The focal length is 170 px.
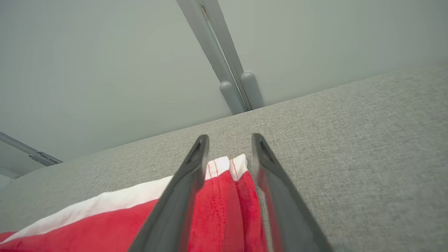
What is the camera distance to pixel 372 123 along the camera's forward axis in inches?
5.82

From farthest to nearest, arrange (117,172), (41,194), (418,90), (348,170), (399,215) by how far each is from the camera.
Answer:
(41,194)
(117,172)
(418,90)
(348,170)
(399,215)

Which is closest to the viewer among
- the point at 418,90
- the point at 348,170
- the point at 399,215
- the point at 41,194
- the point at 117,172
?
the point at 399,215

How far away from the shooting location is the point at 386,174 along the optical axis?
0.387 feet

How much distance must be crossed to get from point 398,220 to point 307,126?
9.5 cm

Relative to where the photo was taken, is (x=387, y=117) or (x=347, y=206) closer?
(x=347, y=206)

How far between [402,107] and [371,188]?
8.9cm

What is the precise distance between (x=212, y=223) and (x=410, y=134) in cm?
16.8

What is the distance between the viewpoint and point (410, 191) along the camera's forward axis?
10.6 centimetres

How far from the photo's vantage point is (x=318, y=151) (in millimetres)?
148

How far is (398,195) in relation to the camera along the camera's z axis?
10.7cm

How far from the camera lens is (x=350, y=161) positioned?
0.133 metres

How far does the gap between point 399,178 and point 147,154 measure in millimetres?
256

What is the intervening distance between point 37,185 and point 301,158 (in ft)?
1.384

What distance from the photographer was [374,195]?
0.112 meters

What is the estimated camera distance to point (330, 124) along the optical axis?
0.164 metres

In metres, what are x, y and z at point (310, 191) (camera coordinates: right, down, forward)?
(0.064, 0.049, 0.128)

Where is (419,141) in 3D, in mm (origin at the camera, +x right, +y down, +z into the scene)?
(147, 11, 124)

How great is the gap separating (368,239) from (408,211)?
1.22 inches

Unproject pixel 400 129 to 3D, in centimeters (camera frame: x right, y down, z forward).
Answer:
(14.2, 0.3, 13.5)

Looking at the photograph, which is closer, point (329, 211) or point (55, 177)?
point (329, 211)

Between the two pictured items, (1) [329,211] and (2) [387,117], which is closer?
(1) [329,211]

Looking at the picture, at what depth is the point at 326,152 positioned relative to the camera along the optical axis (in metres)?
0.145
